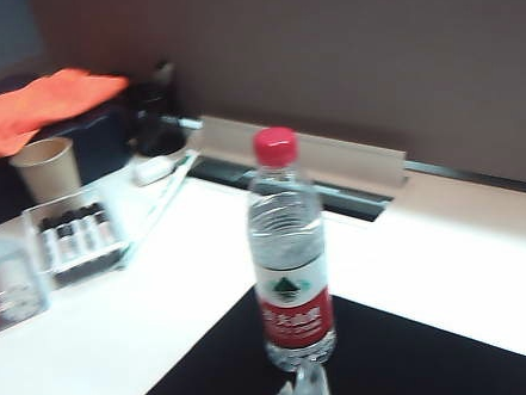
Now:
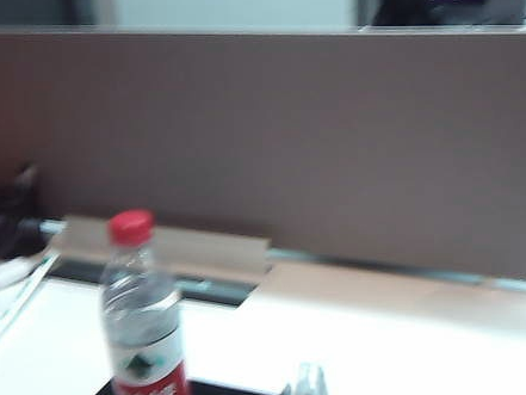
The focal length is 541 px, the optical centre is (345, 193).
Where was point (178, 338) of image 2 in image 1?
[322, 263]
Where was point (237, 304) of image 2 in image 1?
[373, 218]
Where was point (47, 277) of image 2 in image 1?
[189, 176]
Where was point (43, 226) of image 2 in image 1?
[182, 121]
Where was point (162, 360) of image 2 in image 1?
[308, 285]
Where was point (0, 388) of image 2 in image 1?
[150, 285]
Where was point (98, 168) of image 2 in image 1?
[232, 66]
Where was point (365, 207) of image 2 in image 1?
[523, 119]
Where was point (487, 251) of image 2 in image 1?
out of view
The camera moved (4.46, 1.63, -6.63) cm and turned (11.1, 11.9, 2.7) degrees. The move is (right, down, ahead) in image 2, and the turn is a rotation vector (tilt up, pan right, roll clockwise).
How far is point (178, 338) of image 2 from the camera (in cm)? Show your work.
Match in image 1: (322, 263)
Lens distortion: small
Corrected for the turn = (322, 263) rotated by (-11.1, -11.9, -2.7) degrees = (209, 382)
Shift in y = 382 - 338 = 44 px
Pixels from centre = 382 - 193 = 189 px
Depth = (focal length * move down - pixels from centre * move ahead) / shift = (541 * 1.63 - 189 * (-6.63)) / 44 = (881.83 - (-1253.07)) / 44 = 2134.9 / 44 = 48.5 cm
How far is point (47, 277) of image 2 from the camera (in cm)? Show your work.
Match in image 1: (189, 176)
Lens distortion: small
Corrected for the turn = (189, 176) rotated by (-11.1, -11.9, -2.7) degrees = (56, 296)
Shift in y = 296 - 277 = 19 px
Pixels from centre = 296 - 193 = 103 px
Depth = (focal length * move down - pixels from centre * move ahead) / shift = (541 * 1.63 - 103 * (-6.63)) / 19 = (881.83 - (-682.89)) / 19 = 1564.72 / 19 = 82.4 cm
